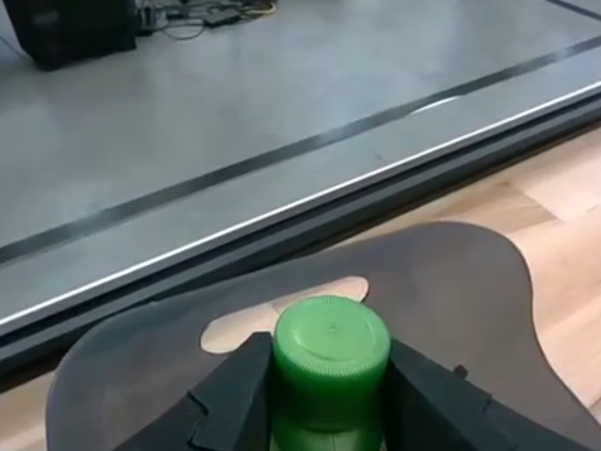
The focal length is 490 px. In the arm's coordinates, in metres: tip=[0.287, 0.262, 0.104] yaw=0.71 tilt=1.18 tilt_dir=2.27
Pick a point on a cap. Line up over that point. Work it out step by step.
Cap: pixel (330, 345)
Going straight down, the gripper lands at: (324, 355)
Gap right in the image ≈ -0.001 m
Gap up in the image ≈ -0.009 m, ignoring height (the point only appears above the landing spot because of the viewpoint)
Image right, in the arm's axes = (cos(yaw), sin(yaw)) = (cos(0.71), sin(0.71)) = (0.758, 0.652)
Image up, in the arm's axes = (-sin(yaw), cos(yaw)) = (-0.652, 0.758)
Move = gap right × image right + gap up × image up = -0.001 × (0.758, 0.652) + (-0.009) × (-0.652, 0.758) = (0.005, -0.007) m
Target = tip + move = (0.287, 0.262) + (0.005, -0.007) = (0.292, 0.255) m
Distance to move = √(0.005² + (-0.007)²) = 0.009 m
Lined up before moving (within 0.02 m)? 0.009 < 0.02, so yes
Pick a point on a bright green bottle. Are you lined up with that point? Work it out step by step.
Bright green bottle: pixel (327, 445)
Going straight down, the gripper lands at: (324, 355)
Gap right in the image ≈ -0.001 m
Gap up in the image ≈ -0.021 m
Image right, in the arm's axes = (cos(yaw), sin(yaw)) = (cos(0.71), sin(0.71)) = (0.758, 0.652)
Image up, in the arm's axes = (-sin(yaw), cos(yaw)) = (-0.652, 0.758)
Move = gap right × image right + gap up × image up = -0.001 × (0.758, 0.652) + (-0.021) × (-0.652, 0.758) = (0.013, -0.017) m
Target = tip + move = (0.287, 0.262) + (0.013, -0.017) = (0.300, 0.245) m
Distance to move = √(0.013² + (-0.017)²) = 0.021 m
Lined up (within 0.02 m)? 0.021 ≥ 0.02, so no
